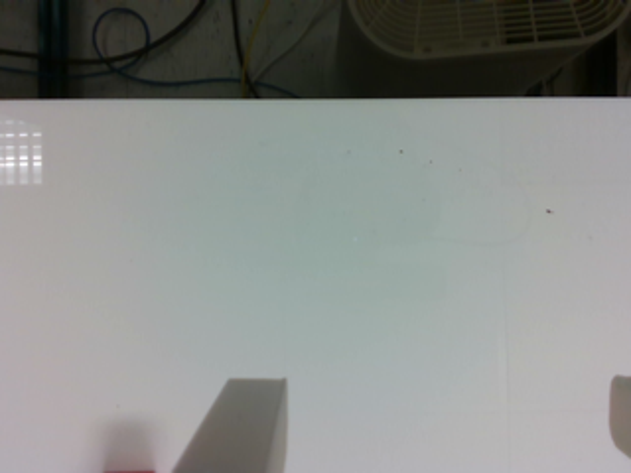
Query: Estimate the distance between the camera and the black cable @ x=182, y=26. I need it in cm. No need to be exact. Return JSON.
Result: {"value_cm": 120}
